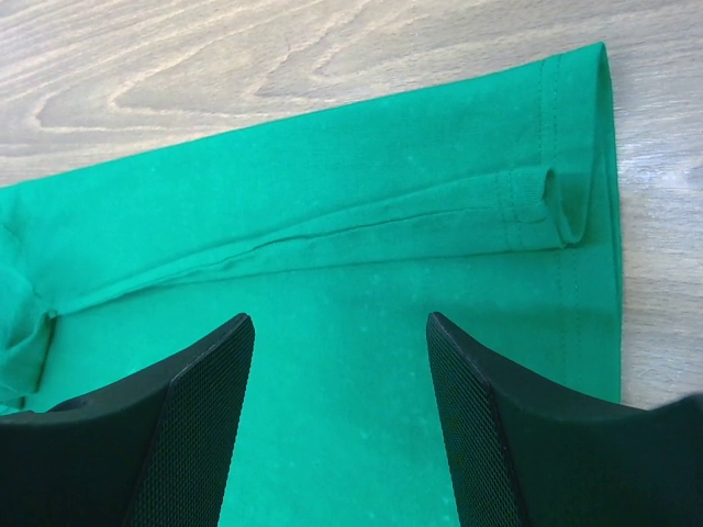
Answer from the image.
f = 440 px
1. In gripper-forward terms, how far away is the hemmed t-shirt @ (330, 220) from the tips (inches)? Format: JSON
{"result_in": 3.2}
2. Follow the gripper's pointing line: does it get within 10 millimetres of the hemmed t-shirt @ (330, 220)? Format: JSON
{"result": false}
